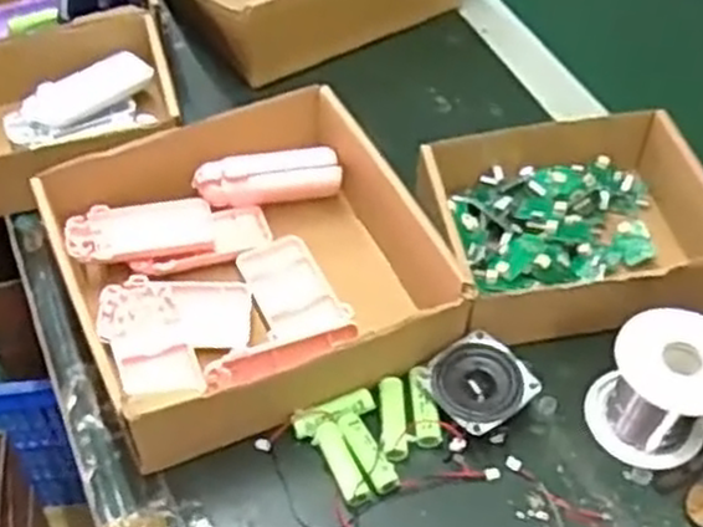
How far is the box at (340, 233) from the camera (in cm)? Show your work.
Opposite edges: (84, 339), (419, 205)
Physical span ~ 22.8 cm
Span in pixels = sqrt((419 - 84)**2 + (339 - 205)**2) = 361 px
Focal length ~ 890 px
Distance from the camera = focal length * physical span / span in pixels = 890 * 22.8 / 361 = 56.2 cm
